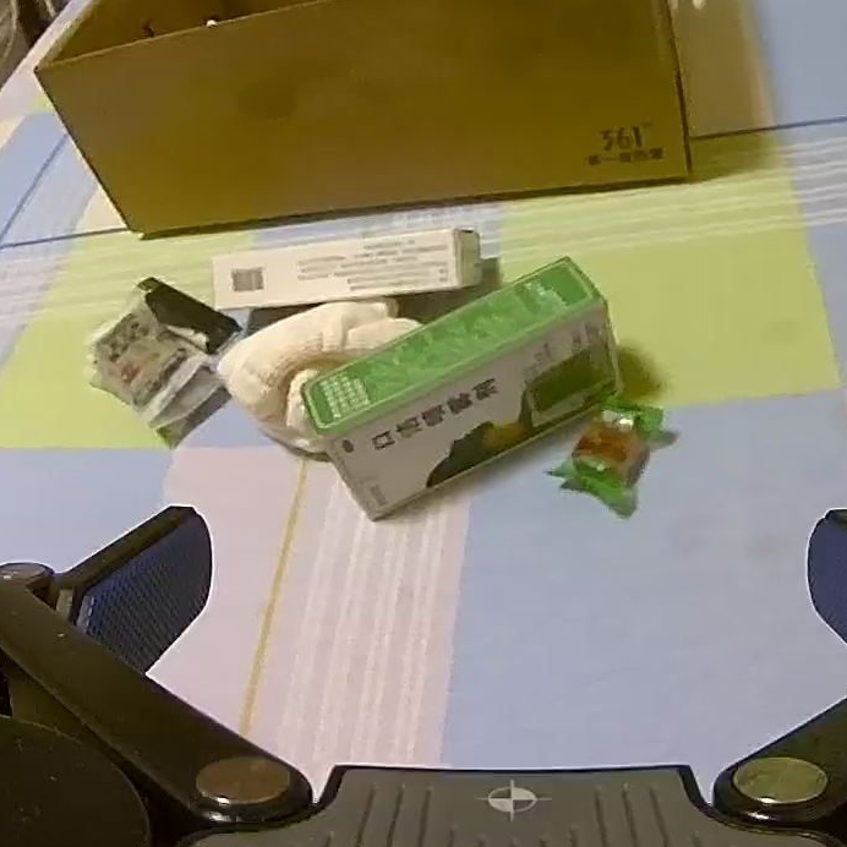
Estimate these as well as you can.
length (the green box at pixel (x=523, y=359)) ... 114 mm
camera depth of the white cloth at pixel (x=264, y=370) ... 359 mm
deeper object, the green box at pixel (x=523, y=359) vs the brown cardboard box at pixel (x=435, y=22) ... the brown cardboard box
